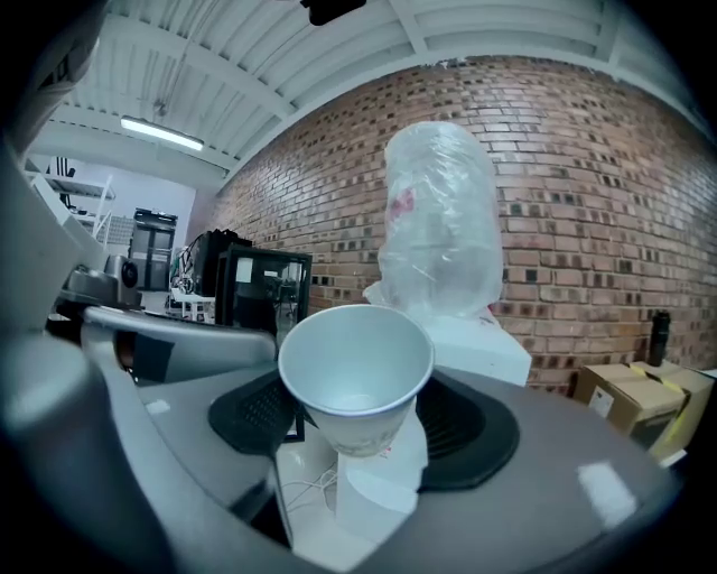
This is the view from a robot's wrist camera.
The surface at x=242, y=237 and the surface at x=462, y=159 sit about 1.810 metres from each other.
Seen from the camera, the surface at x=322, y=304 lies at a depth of 0.854 metres.
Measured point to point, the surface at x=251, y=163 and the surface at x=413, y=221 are 2.317 metres apart.
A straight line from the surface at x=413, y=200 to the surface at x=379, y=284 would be 0.176 metres long.
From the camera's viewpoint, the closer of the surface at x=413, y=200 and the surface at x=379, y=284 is the surface at x=413, y=200.
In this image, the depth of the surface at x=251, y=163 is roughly 1.568 metres.
